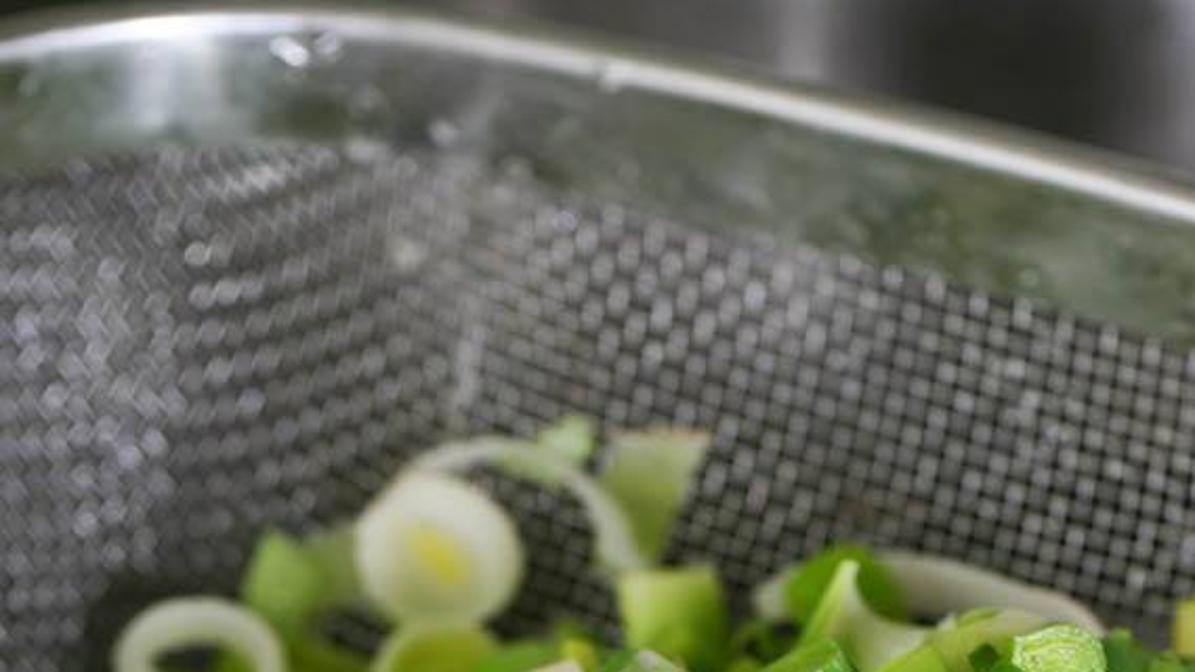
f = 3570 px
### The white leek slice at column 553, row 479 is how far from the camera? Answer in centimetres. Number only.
46.5

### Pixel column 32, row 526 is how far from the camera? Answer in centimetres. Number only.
45.3

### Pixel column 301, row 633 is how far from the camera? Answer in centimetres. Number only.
46.9

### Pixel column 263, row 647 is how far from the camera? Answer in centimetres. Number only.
45.6

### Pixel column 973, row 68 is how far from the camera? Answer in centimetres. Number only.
49.5

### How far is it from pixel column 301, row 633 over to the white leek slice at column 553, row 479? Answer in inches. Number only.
1.5

